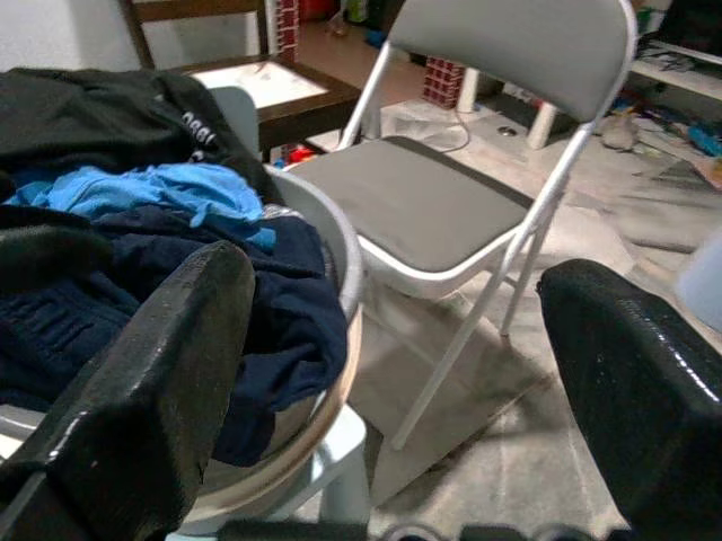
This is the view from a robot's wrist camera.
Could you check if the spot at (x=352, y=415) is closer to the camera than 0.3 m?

no

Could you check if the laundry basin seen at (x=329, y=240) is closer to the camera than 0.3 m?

no

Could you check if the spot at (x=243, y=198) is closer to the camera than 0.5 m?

yes

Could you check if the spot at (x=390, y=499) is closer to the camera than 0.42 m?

no

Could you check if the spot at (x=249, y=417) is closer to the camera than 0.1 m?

no

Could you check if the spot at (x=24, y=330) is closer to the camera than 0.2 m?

no

